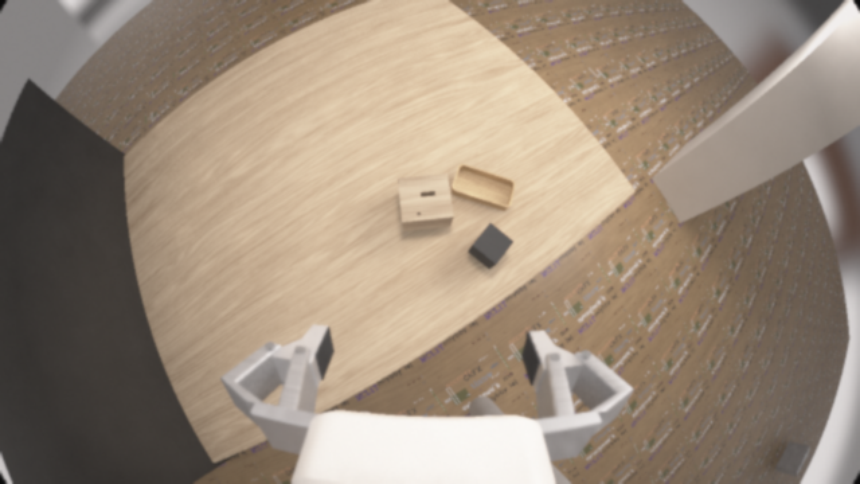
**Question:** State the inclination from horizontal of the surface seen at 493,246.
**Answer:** 0 degrees

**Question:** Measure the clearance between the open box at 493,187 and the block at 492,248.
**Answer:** 4.0 centimetres

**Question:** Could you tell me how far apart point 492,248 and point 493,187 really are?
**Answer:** 11.6 centimetres

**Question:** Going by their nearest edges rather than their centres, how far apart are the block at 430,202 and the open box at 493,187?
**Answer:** 0.9 centimetres

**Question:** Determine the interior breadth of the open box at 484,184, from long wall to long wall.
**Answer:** 4.3 centimetres

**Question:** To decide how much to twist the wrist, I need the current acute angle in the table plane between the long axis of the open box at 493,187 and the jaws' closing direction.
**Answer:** 16 degrees

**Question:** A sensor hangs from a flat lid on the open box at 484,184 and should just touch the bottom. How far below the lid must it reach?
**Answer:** 1.5 centimetres

